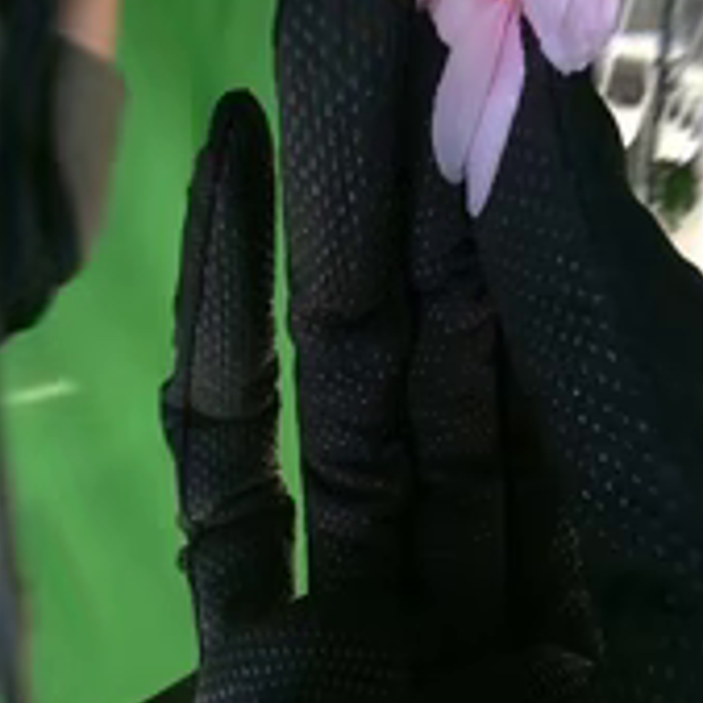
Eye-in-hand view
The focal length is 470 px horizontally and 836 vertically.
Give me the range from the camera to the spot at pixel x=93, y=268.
1163 mm

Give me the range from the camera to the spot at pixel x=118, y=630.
1297 mm

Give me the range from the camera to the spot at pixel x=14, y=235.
635 mm

